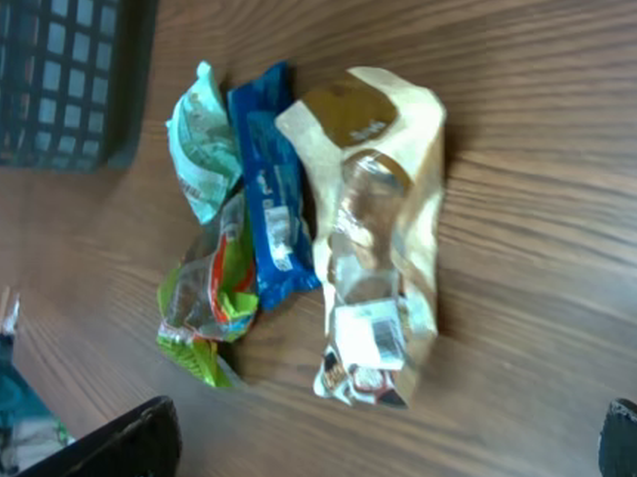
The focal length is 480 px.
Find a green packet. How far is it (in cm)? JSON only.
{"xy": [209, 300], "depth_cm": 36.5}
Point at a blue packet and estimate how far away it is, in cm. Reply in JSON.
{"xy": [259, 101], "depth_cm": 37.2}
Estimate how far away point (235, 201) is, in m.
0.405
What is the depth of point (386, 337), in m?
0.267
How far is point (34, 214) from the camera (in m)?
0.762
